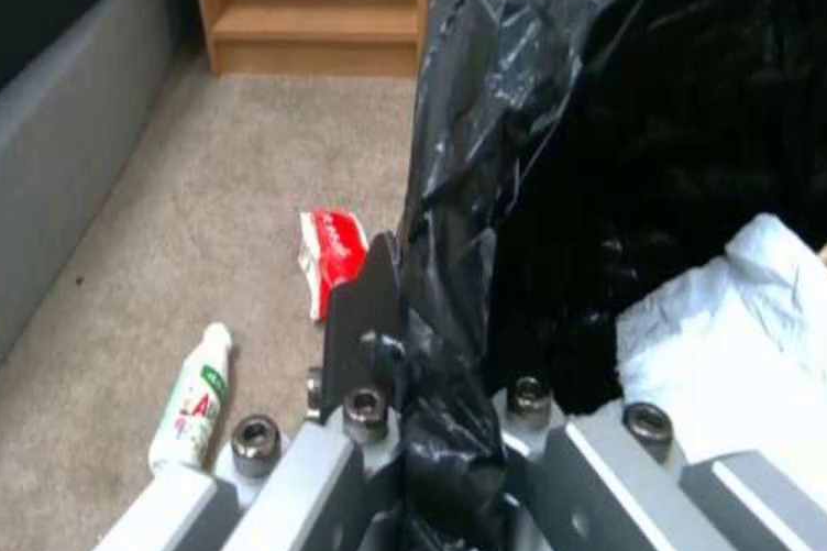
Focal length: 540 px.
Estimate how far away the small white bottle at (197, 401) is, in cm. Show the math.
Physical span ≈ 4.9 cm
Edge pixels: (170, 392), (220, 409)
Span in pixels = √((220 - 170)² + (409 - 392)²) = 53 px
Distance from the camera = focal length · physical span / span in pixels = 540 · 4.9 / 53 = 49.9 cm
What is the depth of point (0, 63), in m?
0.567
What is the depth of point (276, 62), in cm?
95.4
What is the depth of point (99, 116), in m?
0.731
